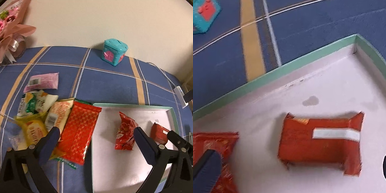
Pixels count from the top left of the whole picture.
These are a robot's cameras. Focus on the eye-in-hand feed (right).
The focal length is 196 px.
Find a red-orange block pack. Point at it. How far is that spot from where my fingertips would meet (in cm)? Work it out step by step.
Where the fingertips would meet: at (302, 147), depth ≈ 12.9 cm
Red-orange block pack: at (321, 143), depth ≈ 16.3 cm
Forward = object depth − fingertip depth = 16.3 − 12.9 = 3.4 cm
Right of the fingertips ≈ 1.7 cm
Down from the fingertips ≈ 0.6 cm
Straight-line distance = √(forward² + right² + down²) = √(3.4² + 1.7² + 0.6²) = 3.8 cm
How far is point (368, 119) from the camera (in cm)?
18.8
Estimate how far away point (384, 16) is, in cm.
24.1
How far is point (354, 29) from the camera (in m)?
0.24
